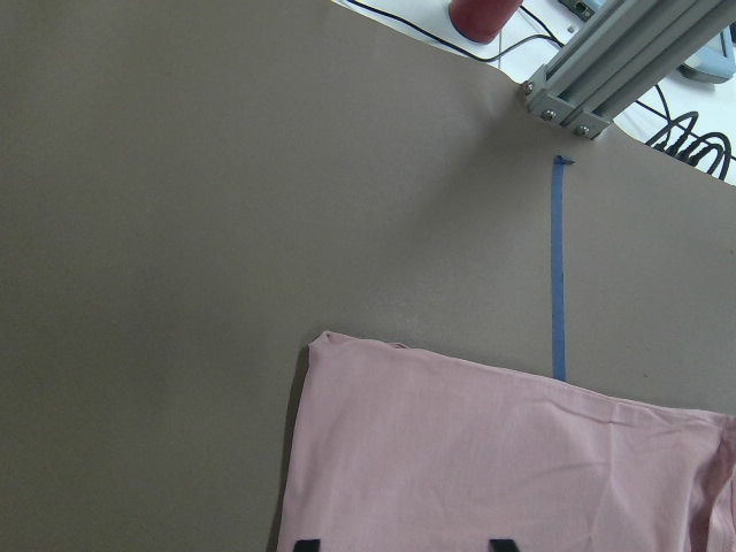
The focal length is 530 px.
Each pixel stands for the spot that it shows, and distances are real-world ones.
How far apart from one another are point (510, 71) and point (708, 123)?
30.7cm

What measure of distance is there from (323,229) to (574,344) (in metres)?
0.180

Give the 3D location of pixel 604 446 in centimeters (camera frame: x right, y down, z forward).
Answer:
(14.5, 10.3, 32.9)

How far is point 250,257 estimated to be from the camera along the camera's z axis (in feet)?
0.946

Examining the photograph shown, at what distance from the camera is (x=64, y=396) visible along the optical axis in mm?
233

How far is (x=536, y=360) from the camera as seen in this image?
33.4 cm

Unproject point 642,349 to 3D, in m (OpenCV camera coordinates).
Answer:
(0.190, 0.049, 0.371)

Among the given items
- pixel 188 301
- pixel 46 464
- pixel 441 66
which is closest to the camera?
pixel 46 464

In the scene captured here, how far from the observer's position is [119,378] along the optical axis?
0.243 m

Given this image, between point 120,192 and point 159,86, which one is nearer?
point 120,192

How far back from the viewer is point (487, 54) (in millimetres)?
591

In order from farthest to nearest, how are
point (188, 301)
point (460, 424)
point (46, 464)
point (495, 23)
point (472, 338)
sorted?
1. point (495, 23)
2. point (472, 338)
3. point (460, 424)
4. point (188, 301)
5. point (46, 464)

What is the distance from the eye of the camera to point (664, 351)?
0.379 metres

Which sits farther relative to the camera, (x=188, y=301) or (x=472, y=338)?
(x=472, y=338)

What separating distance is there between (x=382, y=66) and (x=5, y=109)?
0.231 meters

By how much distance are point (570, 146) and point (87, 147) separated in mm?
339

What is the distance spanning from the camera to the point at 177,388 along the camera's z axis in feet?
0.823

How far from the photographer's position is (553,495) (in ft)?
0.997

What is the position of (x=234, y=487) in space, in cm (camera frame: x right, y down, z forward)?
(-6.1, 9.5, 24.4)

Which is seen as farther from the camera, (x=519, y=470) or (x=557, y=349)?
(x=557, y=349)

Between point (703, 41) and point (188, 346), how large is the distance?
36.1cm

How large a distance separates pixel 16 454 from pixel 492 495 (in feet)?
0.748

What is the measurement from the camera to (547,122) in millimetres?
420
